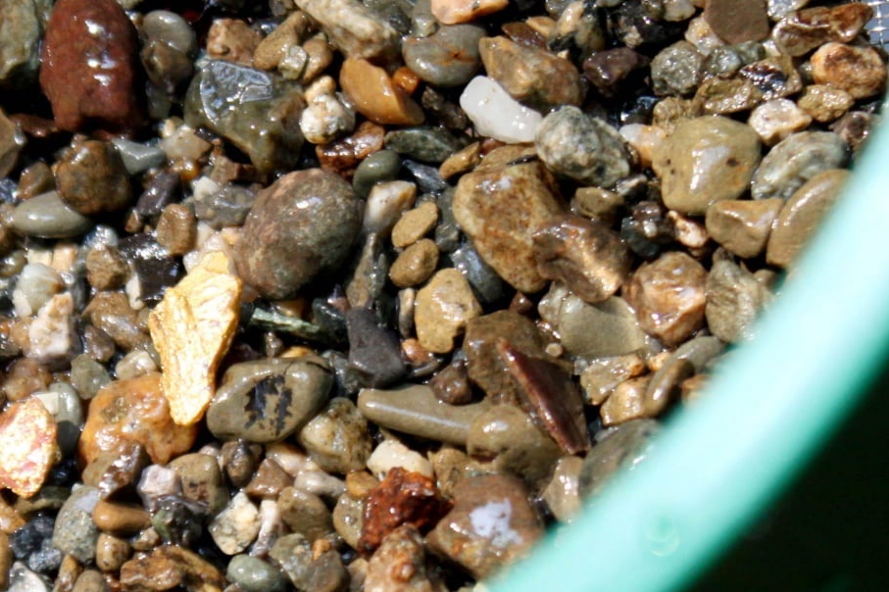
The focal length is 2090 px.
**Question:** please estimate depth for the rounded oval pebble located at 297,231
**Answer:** Around 16.6 cm.

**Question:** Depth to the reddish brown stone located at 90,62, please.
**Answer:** 17.7 cm.

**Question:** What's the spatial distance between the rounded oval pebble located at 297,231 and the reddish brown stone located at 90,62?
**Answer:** ~2.5 cm

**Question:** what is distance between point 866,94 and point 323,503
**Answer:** Close to 5.3 cm.

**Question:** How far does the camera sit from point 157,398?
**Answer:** 17.0 cm.

